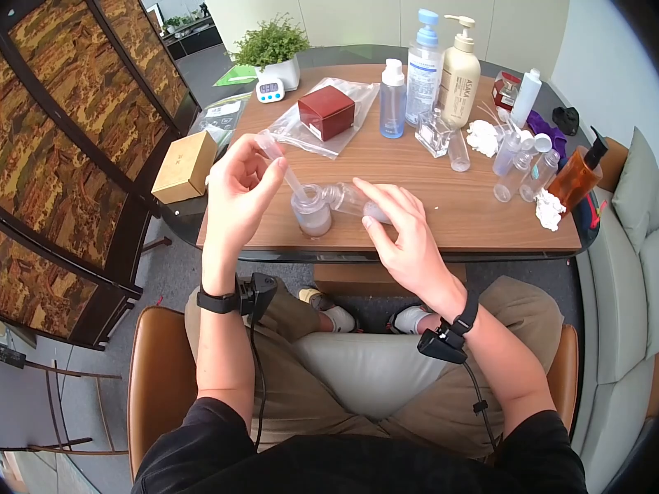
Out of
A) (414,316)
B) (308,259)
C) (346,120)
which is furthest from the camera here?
(414,316)

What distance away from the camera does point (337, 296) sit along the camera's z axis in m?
0.99

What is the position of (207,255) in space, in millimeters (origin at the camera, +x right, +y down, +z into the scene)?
(-142, 10, 271)

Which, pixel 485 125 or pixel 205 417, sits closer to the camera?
pixel 205 417

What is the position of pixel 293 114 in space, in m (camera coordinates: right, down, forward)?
(-0.077, -0.294, 0.504)

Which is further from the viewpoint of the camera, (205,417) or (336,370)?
(336,370)

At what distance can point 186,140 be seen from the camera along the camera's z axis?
48.4 centimetres

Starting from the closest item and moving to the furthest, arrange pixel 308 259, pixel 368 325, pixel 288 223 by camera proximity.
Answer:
pixel 288 223 → pixel 308 259 → pixel 368 325

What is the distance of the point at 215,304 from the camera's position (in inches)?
11.02

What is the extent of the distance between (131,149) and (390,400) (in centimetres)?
159.9

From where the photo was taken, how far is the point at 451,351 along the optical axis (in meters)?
0.28

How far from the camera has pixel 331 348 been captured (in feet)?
1.84

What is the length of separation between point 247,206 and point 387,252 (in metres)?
0.17

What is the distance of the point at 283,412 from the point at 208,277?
326 millimetres

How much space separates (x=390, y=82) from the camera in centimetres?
34.5

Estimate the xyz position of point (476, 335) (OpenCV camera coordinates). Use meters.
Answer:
(0.197, 0.116, 0.280)

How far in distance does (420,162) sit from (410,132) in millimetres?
87

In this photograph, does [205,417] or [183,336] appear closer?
[205,417]

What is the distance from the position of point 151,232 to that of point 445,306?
1.51 m

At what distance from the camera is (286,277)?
1056 millimetres

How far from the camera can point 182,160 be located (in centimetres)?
45.6

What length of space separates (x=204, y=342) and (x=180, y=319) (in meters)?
0.19

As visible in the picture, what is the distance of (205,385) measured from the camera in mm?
317
